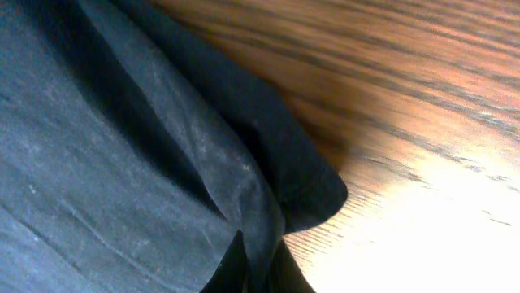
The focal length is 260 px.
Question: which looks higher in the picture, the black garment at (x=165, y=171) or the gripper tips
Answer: The black garment at (x=165, y=171).

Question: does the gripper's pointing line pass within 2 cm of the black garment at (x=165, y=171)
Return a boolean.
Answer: false

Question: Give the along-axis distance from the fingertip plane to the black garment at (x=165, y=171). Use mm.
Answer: Approx. 17 mm.

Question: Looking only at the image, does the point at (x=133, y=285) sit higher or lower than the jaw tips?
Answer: Lower.

